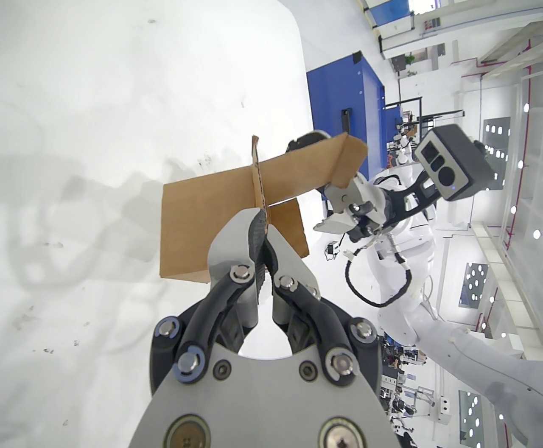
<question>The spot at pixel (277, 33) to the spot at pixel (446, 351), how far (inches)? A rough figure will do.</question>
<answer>Roughly 29 inches</answer>
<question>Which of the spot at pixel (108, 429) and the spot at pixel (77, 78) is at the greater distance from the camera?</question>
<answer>The spot at pixel (108, 429)</answer>
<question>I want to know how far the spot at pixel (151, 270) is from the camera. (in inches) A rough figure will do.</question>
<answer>Roughly 9 inches</answer>
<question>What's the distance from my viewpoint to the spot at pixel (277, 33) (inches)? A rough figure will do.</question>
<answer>Roughly 16 inches</answer>
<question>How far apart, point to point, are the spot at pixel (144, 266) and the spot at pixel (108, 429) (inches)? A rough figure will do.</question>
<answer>Roughly 7 inches</answer>
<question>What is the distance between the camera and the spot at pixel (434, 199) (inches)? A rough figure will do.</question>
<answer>Roughly 8 inches</answer>
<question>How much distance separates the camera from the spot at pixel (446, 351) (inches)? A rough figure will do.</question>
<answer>Roughly 14 inches</answer>
